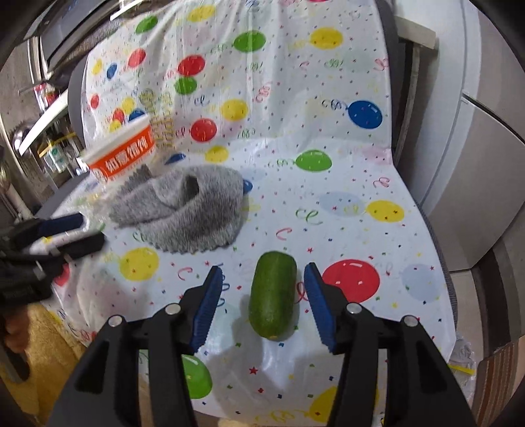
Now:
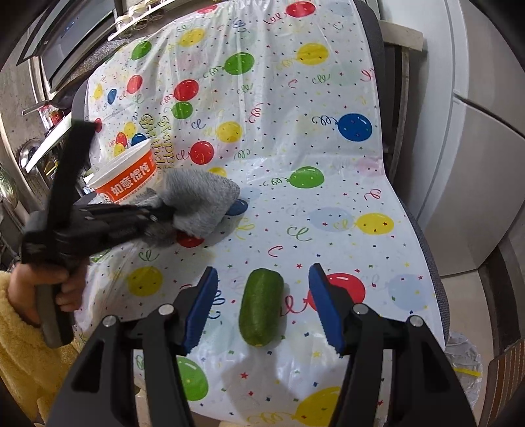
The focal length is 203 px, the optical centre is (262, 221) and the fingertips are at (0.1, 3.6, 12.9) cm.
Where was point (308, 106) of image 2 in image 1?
[319, 90]
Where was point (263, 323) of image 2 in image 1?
[279, 311]
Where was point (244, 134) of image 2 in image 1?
[250, 113]
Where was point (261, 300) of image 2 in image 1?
[277, 286]
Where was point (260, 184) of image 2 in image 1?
[264, 165]
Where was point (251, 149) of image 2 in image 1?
[256, 129]
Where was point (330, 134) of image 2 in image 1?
[340, 119]
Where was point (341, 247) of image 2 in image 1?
[353, 232]
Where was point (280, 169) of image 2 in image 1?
[285, 151]
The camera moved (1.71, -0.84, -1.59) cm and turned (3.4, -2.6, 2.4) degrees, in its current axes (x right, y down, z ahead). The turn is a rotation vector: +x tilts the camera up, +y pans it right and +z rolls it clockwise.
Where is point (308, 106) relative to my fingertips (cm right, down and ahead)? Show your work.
Match in image 1: (319, 90)
Lens distortion: too large to triangulate
Estimated depth ≈ 26.9 cm
Right of the camera ≈ 7.1 cm
Down from the camera ≈ -17.6 cm
From the fingertips = (right, down, depth) − fingertips = (7.1, -17.6, 26.9) − (0.1, 3.6, 12.9) = (7.0, -21.2, 14.0) cm
Between the fingers? no
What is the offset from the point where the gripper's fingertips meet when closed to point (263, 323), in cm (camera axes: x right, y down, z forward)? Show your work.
Match in image 1: (279, 311)
Lens distortion: small
With the camera's turn undone = (279, 311) rotated by (-3.4, 2.6, -2.4) degrees = (293, 325)
Parallax in x = 293 − 263 = 30 px
Pixels from centre = 293 − 262 = 31 px
Depth = (focal length × move right − pixels from centre × move ahead) / parallax = (203 × 1.71 − 31 × (-1.59)) / 30 = (347.13 − (-49.29)) / 30 = 396.42 / 30 = 13.2 cm
Right of the camera ≈ 0.1 cm
Down from the camera ≈ 7.2 cm
From the fingertips = (right, down, depth) − fingertips = (0.1, 7.2, 13.2) − (0.1, 3.6, 12.9) = (0.0, 3.6, 0.3) cm
Between the fingers? no
